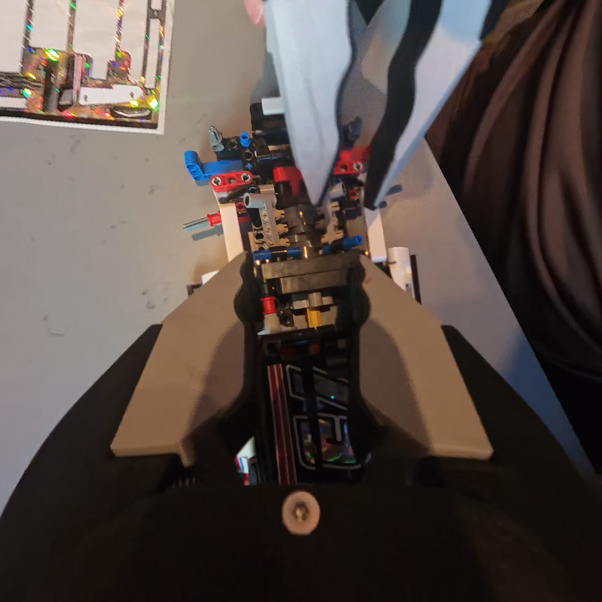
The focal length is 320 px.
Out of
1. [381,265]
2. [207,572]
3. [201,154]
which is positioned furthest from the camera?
[201,154]

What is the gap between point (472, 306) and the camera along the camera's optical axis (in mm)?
215

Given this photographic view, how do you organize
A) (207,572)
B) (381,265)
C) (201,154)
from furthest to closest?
1. (201,154)
2. (381,265)
3. (207,572)

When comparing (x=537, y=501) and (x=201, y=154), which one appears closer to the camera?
(x=537, y=501)

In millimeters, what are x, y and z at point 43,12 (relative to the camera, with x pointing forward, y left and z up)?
(197, 161, 181)

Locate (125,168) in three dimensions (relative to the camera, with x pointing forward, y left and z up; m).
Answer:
(0.200, 0.110, 0.083)

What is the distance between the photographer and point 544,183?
7.99 inches

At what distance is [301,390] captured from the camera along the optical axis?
136mm

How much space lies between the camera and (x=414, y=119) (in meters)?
0.111

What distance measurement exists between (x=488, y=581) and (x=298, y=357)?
97 millimetres

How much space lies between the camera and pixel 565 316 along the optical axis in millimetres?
230

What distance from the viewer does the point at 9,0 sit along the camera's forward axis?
0.196 meters

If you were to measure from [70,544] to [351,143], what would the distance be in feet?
0.667

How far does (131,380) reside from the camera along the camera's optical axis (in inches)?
3.04

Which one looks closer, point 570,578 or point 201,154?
point 570,578

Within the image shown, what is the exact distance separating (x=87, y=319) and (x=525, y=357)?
11.05 inches

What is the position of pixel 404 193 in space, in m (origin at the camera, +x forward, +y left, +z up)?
(0.213, -0.069, 0.073)

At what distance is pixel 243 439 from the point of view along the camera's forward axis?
0.077 m

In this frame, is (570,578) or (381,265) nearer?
(570,578)

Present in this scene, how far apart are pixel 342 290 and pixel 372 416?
0.095 metres

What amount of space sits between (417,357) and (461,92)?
321 mm

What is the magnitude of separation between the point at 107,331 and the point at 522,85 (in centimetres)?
32.7

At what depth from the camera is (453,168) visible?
284 millimetres
